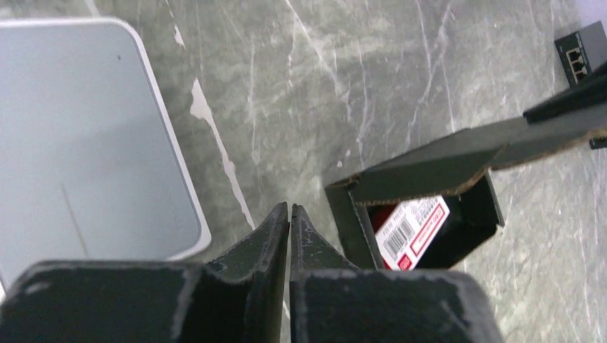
Find which of the spot at pixel x=392, y=43 and the spot at pixel x=250, y=156 lies farther from the camera. The spot at pixel x=392, y=43
Which sits closer to the camera, the spot at pixel x=120, y=77 or the spot at pixel x=260, y=234, in this frame? The spot at pixel x=260, y=234
Estimate the camera's range to the spot at pixel x=51, y=136. In cm, please. 11.0 centimetres
I want to know how far the spot at pixel x=301, y=103 is from the camera. In cm, please. 19.3 centimetres
From the camera, how far is the spot at pixel x=226, y=21? In cm, please. 17.5 centimetres
